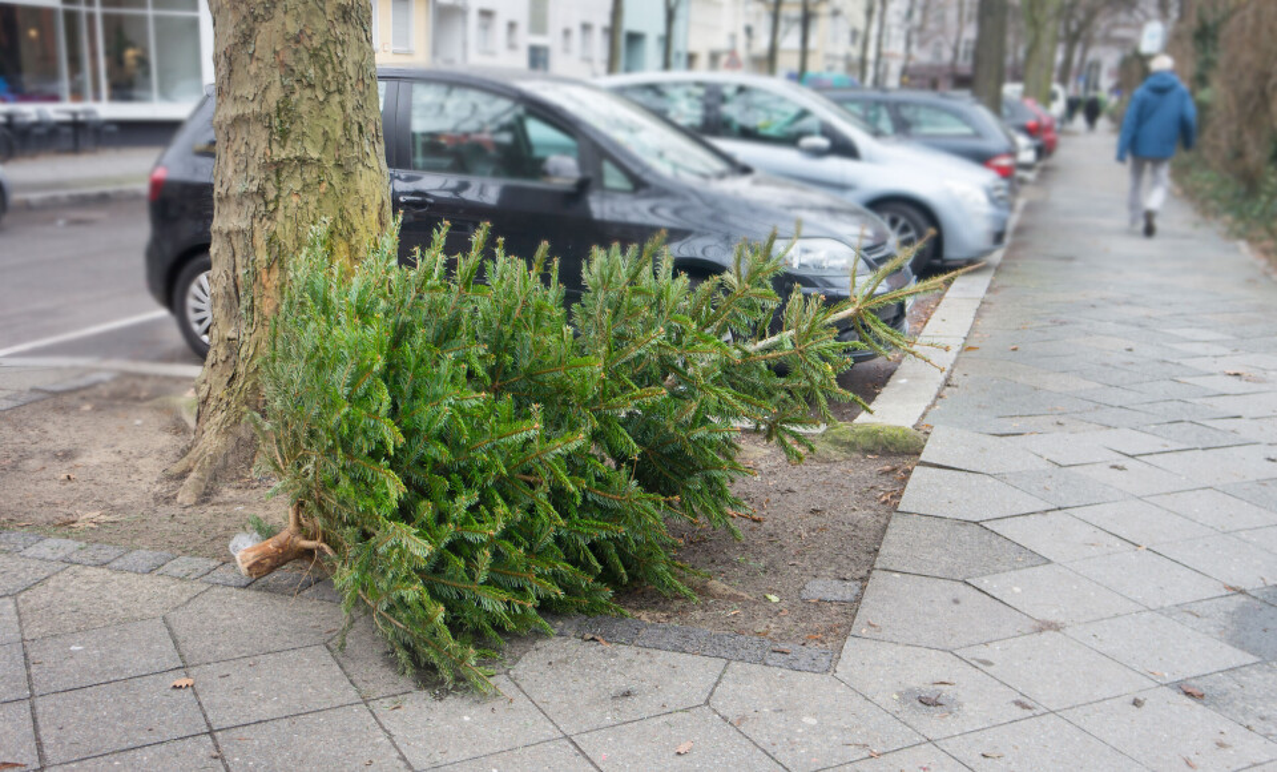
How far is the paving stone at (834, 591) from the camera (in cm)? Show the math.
Endpoints: (802, 588), (860, 592)
Physical size ~ 18.5 cm
Size in the image = sqrt((860 - 802)**2 + (592 - 588)**2) = 58 px
Focal length ~ 1180 px
Depth = focal length * physical size / size in the image = 1180 * 18.5 / 58 = 376.4 cm
